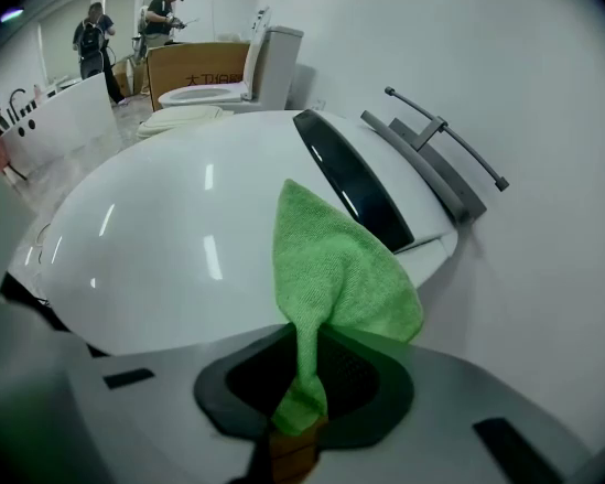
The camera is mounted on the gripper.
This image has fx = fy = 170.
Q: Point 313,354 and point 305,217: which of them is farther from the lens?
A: point 305,217
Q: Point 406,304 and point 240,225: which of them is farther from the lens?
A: point 240,225
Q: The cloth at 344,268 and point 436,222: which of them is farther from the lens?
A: point 436,222
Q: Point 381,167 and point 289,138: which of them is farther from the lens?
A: point 289,138
